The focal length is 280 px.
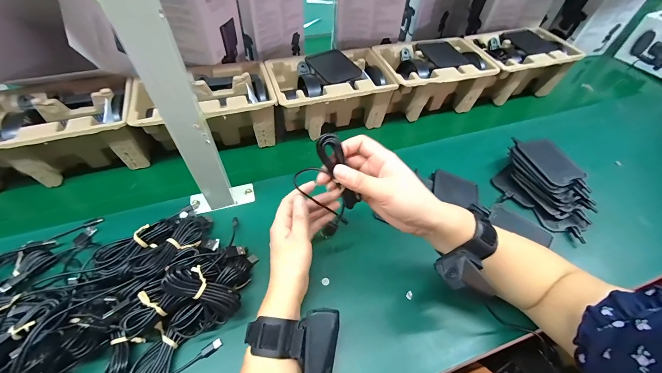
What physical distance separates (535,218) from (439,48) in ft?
1.30

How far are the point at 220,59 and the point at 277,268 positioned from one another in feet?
1.46

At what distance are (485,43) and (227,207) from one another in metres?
0.67

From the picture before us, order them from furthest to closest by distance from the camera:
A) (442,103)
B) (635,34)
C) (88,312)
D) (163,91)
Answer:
1. (635,34)
2. (442,103)
3. (88,312)
4. (163,91)

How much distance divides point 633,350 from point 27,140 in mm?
703

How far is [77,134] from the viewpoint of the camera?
0.41m

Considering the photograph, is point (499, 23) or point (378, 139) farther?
point (499, 23)

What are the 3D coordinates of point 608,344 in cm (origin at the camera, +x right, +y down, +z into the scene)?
(21.8, 12.4, 22.0)

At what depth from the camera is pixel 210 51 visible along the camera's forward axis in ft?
1.71

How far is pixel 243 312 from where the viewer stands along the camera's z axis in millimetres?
371

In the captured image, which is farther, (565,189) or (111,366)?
(565,189)

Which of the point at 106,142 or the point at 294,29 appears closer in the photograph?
the point at 106,142

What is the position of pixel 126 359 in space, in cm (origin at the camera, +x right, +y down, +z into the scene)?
(-22.6, 19.0, 31.0)

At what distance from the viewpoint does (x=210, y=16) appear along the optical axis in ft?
1.62

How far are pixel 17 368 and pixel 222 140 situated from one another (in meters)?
0.39

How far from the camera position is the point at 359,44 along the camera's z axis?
0.67 m

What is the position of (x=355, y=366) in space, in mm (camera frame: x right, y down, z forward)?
(31, 229, 358)

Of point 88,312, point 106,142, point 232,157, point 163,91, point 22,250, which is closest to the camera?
point 163,91

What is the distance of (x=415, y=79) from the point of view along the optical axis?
525 millimetres

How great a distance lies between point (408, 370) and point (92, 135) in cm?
55.9

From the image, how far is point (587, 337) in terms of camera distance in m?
0.24

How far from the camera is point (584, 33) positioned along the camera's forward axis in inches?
31.32

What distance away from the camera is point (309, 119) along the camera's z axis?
529mm
